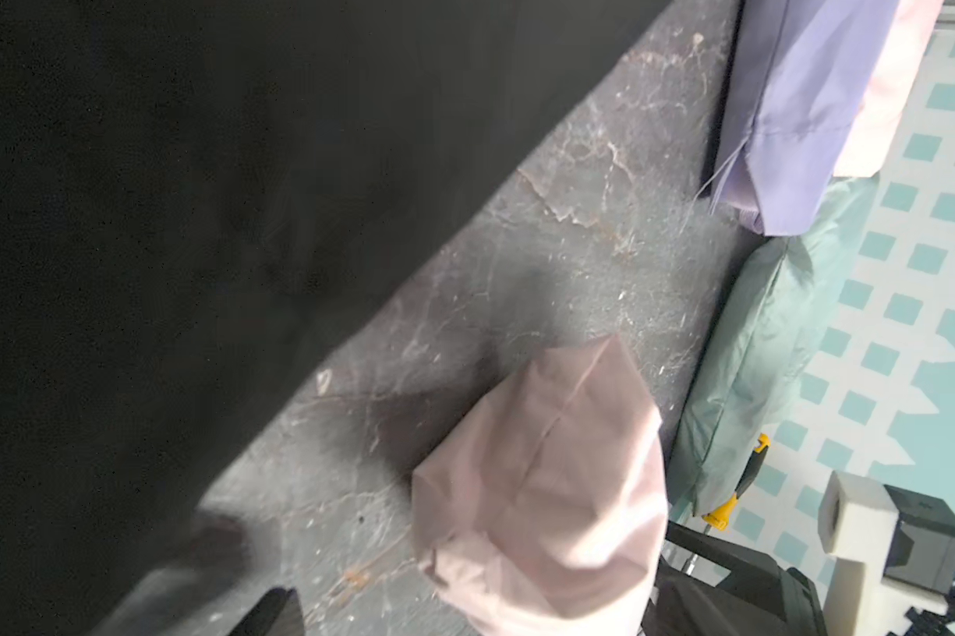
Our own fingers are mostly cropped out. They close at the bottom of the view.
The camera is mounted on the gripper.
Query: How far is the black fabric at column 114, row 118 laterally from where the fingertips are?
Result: Roughly 4.1 cm left for the black fabric at column 114, row 118.
